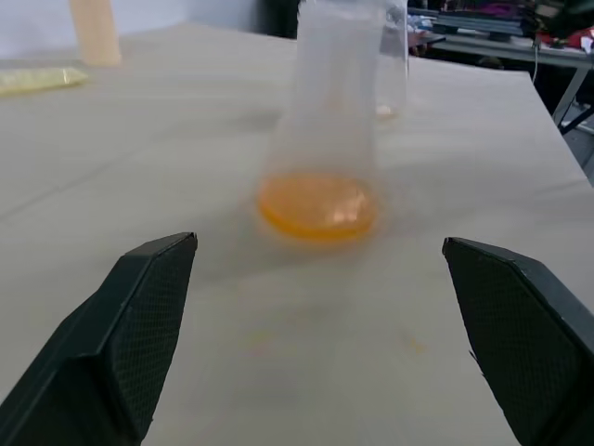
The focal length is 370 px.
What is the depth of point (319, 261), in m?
0.204
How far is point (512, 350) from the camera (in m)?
0.070
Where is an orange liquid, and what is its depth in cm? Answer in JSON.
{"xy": [349, 211], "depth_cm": 24.0}
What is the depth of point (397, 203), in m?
0.262
